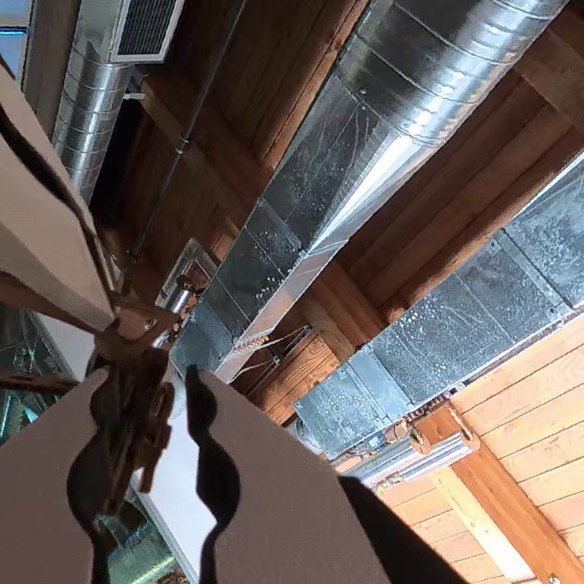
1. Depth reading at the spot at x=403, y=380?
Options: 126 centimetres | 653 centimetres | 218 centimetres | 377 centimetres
218 centimetres
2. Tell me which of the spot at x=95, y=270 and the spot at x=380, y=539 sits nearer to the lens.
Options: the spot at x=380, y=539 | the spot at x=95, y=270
the spot at x=380, y=539
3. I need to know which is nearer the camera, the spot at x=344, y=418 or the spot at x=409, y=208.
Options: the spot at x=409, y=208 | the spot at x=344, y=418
the spot at x=344, y=418
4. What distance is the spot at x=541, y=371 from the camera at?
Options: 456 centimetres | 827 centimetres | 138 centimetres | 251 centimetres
251 centimetres
